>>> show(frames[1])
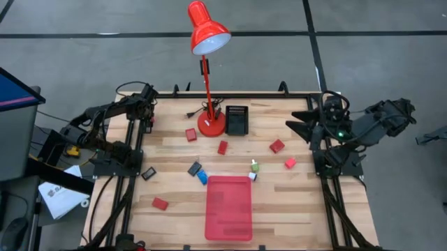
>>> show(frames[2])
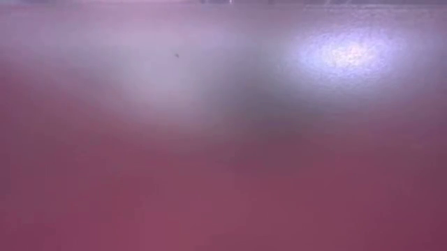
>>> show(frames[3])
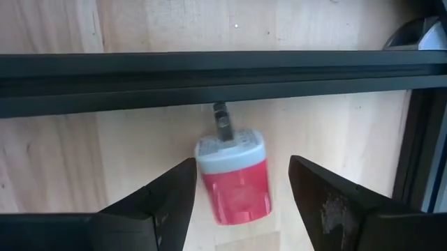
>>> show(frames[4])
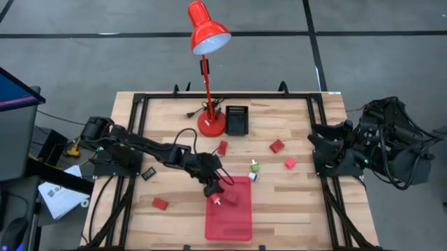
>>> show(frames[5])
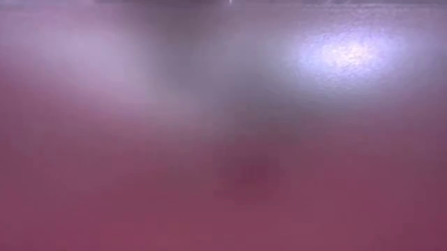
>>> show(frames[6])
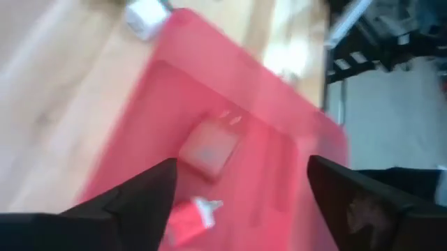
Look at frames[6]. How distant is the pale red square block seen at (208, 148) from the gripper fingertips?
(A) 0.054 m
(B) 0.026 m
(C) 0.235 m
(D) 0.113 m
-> (D)
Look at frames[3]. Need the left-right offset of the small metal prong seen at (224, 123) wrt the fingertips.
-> Left: 0.011 m
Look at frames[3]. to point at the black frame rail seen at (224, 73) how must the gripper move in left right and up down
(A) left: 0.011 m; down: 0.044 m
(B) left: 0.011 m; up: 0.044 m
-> (B)
